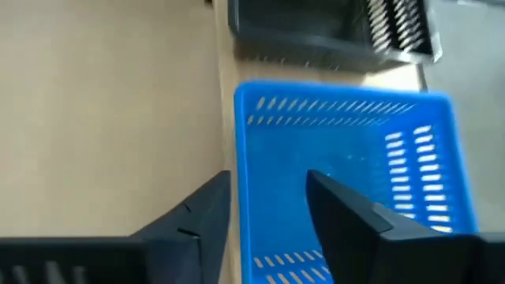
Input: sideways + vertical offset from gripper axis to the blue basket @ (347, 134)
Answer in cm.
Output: 8.3 right / 2.4 down
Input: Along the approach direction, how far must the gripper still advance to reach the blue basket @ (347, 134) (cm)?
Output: 14.1
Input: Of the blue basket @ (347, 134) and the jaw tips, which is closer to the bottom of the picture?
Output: The jaw tips
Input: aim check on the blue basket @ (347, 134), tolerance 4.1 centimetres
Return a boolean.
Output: False
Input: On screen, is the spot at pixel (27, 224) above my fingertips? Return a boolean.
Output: False
